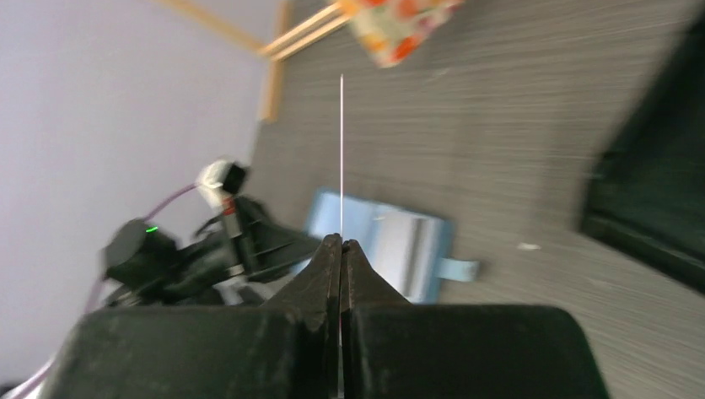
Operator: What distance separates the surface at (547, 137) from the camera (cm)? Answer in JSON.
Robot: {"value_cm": 34.5}
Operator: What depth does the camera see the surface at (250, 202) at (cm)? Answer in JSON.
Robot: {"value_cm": 42.6}
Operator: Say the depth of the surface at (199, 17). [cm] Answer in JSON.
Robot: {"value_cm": 70.1}
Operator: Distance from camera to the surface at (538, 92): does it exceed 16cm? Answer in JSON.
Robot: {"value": true}
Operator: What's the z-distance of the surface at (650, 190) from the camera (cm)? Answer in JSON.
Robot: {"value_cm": 28.3}
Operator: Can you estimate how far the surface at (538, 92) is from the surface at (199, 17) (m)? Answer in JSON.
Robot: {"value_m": 0.639}
